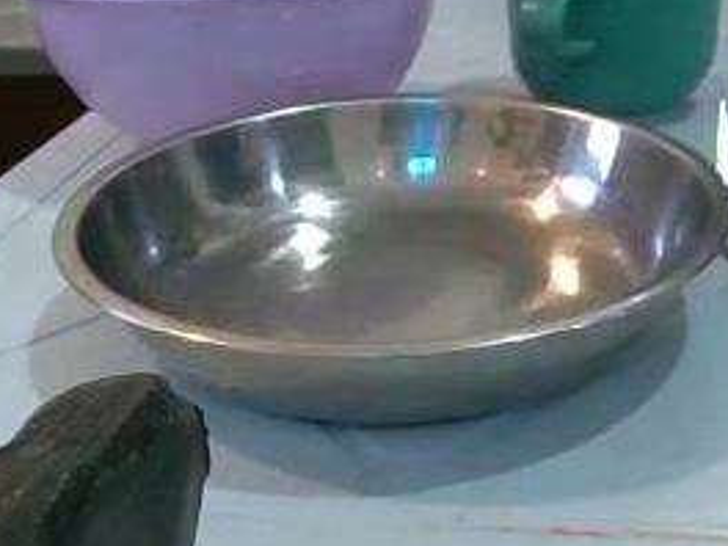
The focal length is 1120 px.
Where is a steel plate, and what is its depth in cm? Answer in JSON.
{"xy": [395, 244], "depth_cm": 30.9}
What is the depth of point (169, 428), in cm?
9.3
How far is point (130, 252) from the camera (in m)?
0.279
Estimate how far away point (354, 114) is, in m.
0.335
